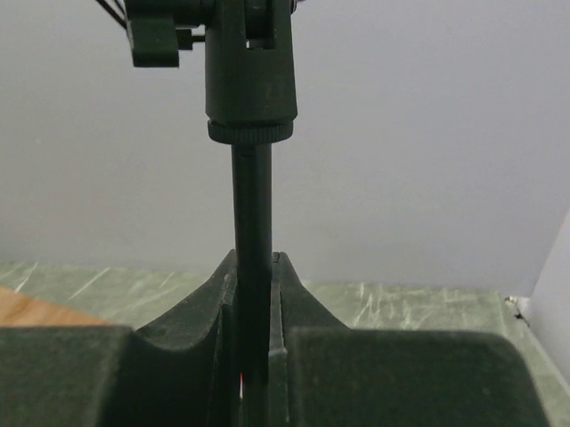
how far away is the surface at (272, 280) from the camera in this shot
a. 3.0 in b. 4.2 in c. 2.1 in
b.
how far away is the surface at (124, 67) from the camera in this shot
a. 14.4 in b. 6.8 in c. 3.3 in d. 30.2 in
a.
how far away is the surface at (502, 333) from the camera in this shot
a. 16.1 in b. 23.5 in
a.
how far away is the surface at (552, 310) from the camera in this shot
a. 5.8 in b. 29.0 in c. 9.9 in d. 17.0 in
d.
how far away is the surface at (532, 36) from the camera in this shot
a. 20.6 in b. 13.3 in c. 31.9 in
b.
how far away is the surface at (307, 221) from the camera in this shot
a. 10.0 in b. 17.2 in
b.
